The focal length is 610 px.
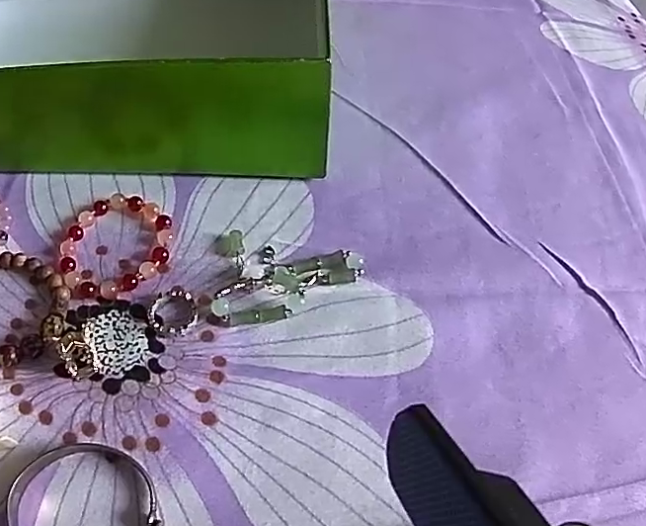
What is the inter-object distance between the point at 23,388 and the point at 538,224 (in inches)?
10.32

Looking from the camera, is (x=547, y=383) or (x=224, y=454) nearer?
(x=224, y=454)

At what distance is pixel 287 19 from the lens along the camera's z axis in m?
0.40

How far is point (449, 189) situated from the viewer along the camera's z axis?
0.32 meters

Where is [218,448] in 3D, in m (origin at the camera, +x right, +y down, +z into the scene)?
(-0.038, 0.073, 0.229)

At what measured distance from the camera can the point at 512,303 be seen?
0.28 metres

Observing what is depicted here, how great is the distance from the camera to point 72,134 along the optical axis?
0.28 metres

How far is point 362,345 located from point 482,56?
0.774 feet

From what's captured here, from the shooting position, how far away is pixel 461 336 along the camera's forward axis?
0.873 ft

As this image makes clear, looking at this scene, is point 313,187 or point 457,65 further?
point 457,65

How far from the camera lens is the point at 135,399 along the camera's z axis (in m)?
0.23

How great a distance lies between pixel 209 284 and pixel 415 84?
0.19m

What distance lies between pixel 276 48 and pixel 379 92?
75 mm

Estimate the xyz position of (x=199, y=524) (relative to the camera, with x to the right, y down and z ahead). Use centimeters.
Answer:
(-4.1, 9.8, 21.1)

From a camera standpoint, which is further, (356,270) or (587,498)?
(356,270)

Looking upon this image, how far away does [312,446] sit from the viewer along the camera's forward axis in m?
0.23

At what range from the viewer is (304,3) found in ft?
1.36

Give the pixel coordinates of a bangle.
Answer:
(84, 518)
